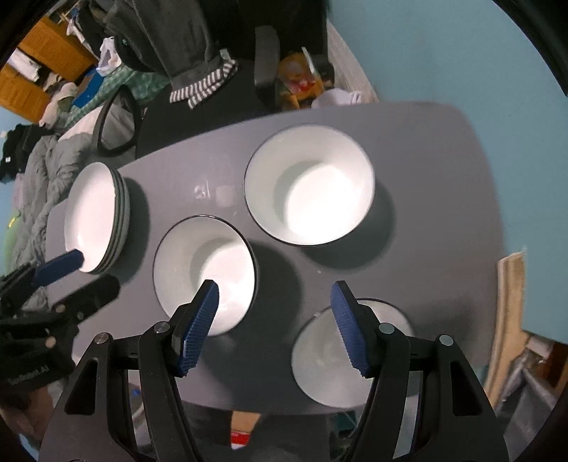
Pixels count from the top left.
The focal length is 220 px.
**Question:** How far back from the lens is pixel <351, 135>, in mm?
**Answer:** 226 mm

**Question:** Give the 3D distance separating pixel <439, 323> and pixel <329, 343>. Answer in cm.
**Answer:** 13 cm

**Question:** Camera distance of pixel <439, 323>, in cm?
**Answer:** 18 cm

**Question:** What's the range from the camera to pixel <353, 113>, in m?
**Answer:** 0.23 m

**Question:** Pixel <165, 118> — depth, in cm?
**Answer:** 56 cm

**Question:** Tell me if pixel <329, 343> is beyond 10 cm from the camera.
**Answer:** yes

